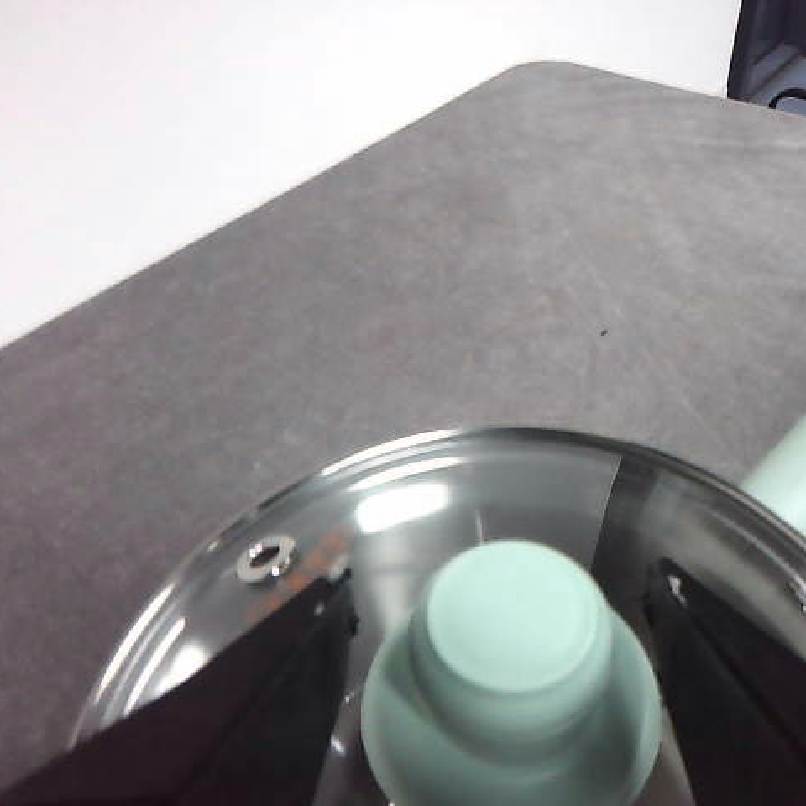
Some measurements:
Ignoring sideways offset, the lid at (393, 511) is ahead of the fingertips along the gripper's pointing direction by 7.1 cm.
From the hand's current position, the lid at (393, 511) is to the left.
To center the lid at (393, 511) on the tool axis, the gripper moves 2.9 cm left and 2.5 cm down.
